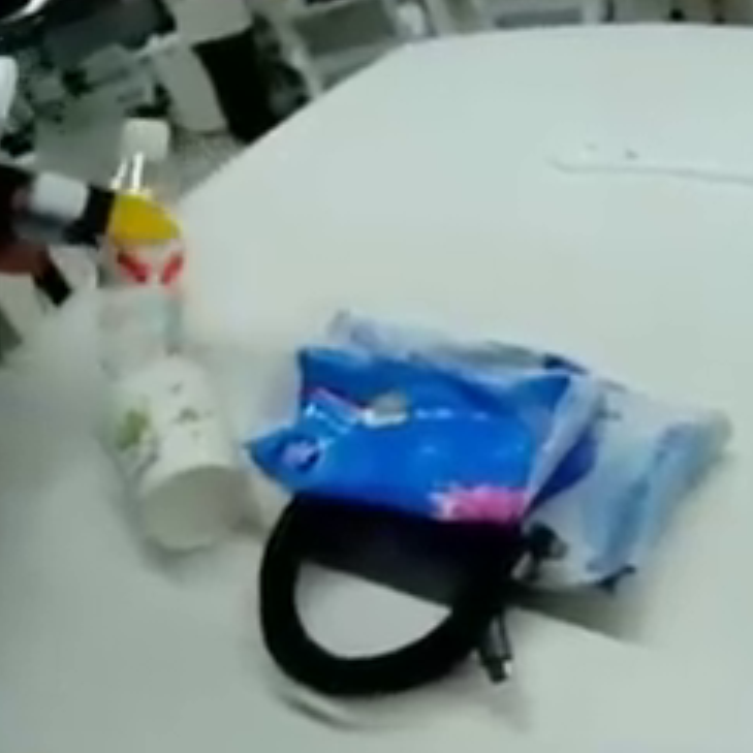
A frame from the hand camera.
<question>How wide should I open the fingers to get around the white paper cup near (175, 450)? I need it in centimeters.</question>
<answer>5.4 cm</answer>
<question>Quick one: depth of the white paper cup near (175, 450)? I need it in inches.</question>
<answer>11.8 in</answer>
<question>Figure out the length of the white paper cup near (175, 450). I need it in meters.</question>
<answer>0.097 m</answer>
